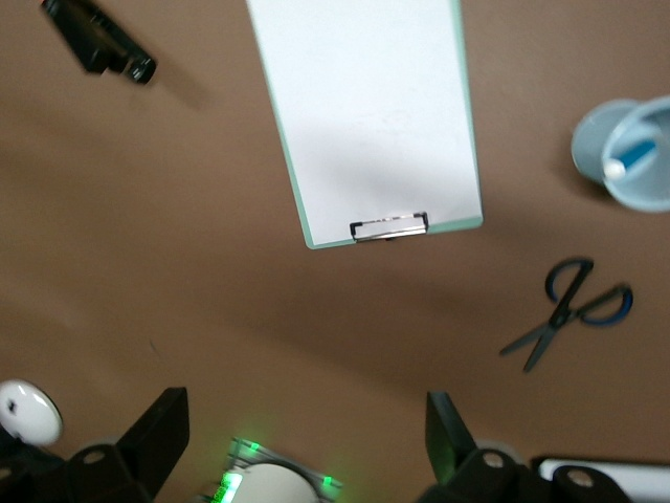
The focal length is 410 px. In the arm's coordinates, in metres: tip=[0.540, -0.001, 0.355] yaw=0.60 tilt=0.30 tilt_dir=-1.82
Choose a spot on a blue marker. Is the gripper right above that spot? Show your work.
Blue marker: pixel (615, 168)
Going straight down, the gripper lands at: (392, 213)
Gap right in the image ≈ 0.188 m
Gap up in the image ≈ 0.070 m
Image right, in the arm's axes = (cos(yaw), sin(yaw)) = (cos(0.60), sin(0.60)) = (0.825, 0.565)
Image up, in the arm's axes = (-sin(yaw), cos(yaw)) = (-0.565, 0.825)
Move = gap right * image right + gap up * image up = 0.188 * (0.825, 0.565) + 0.070 * (-0.565, 0.825) = (0.116, 0.164) m
Target = tip + move = (0.540, -0.001) + (0.116, 0.164) = (0.656, 0.163) m
Length of the move = sqrt(0.116^2 + 0.164^2) = 0.201 m
Lined up (within 0.02 m)? 0.201 >= 0.02, so no
